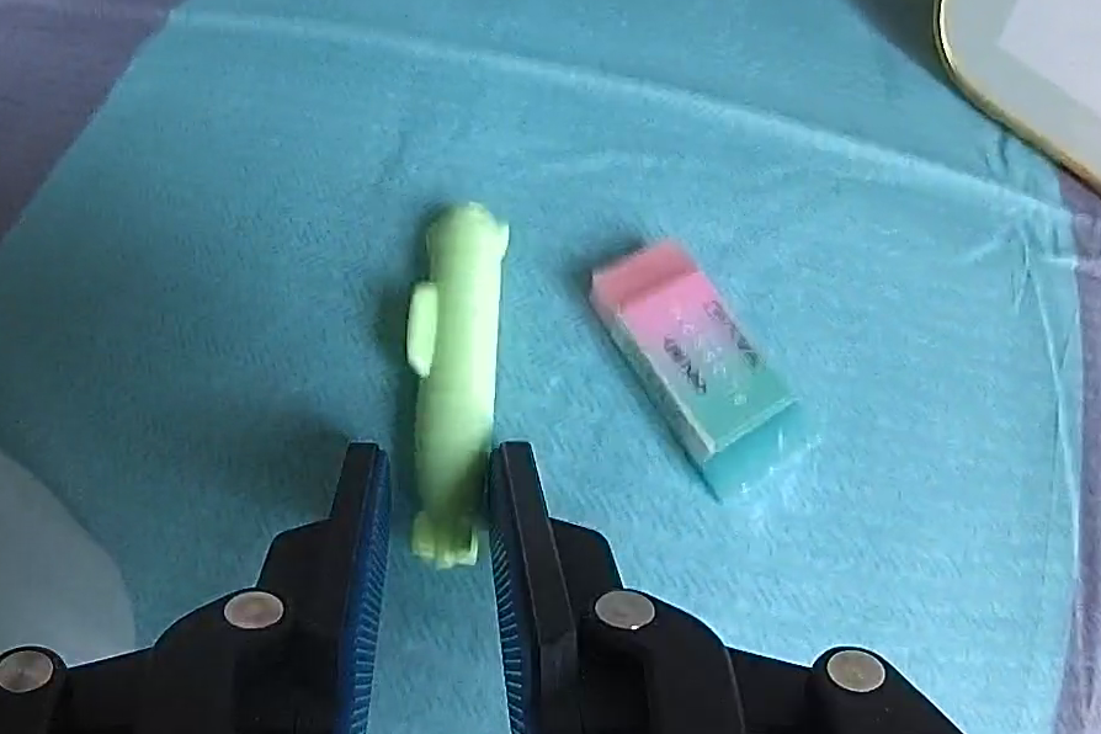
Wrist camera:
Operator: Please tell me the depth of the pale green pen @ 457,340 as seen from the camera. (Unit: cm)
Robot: Roughly 13.1 cm.
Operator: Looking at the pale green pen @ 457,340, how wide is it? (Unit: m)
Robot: Roughly 0.014 m.
